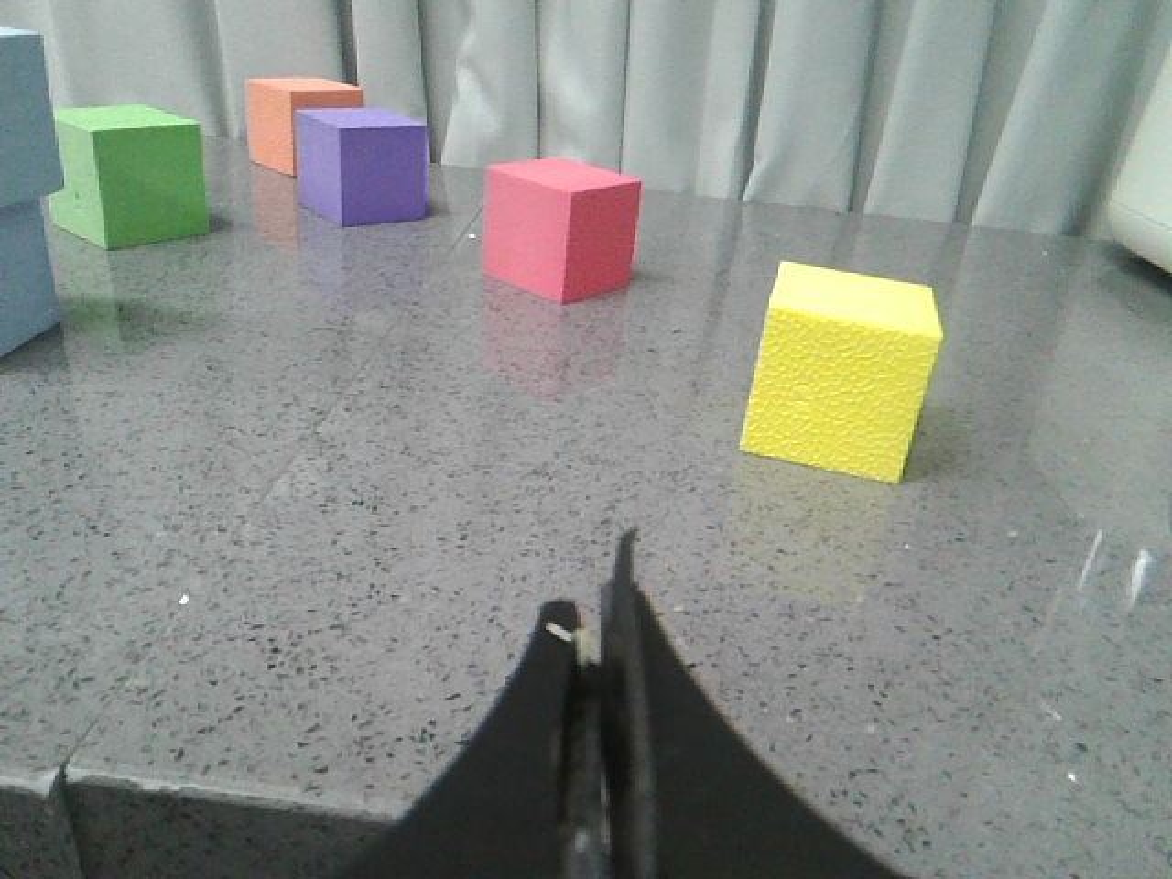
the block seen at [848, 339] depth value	31.8 cm
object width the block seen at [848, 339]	5.8 cm
